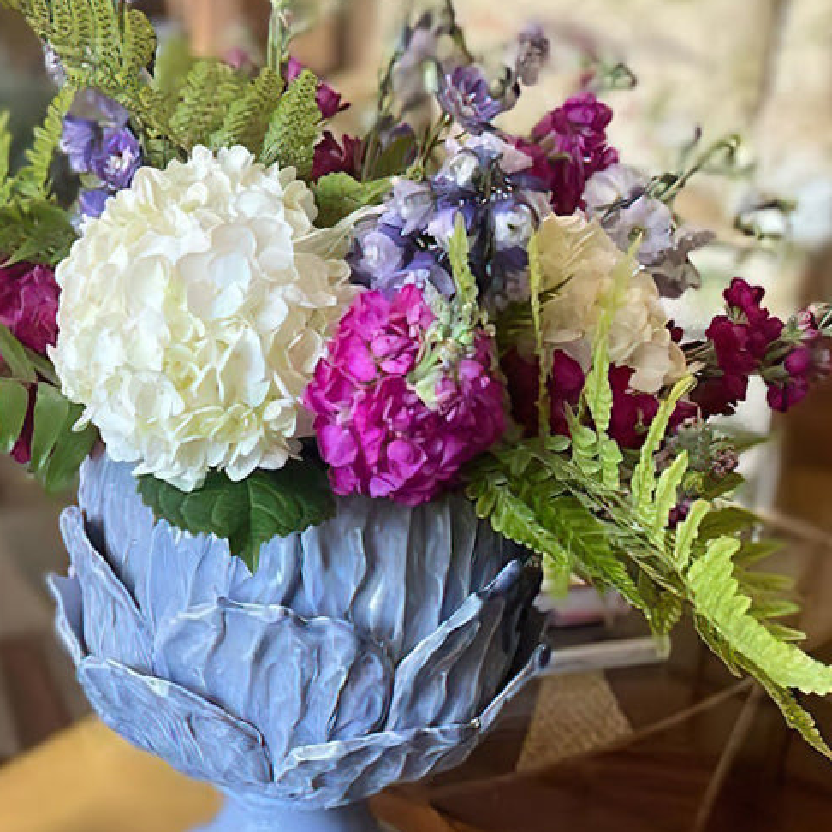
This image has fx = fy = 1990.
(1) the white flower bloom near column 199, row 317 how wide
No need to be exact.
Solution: 143 millimetres
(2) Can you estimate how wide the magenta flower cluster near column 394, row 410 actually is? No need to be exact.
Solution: 91 millimetres
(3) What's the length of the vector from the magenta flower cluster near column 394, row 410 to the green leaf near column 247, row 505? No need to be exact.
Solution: 83 millimetres
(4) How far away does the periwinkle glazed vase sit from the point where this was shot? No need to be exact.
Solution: 910 millimetres
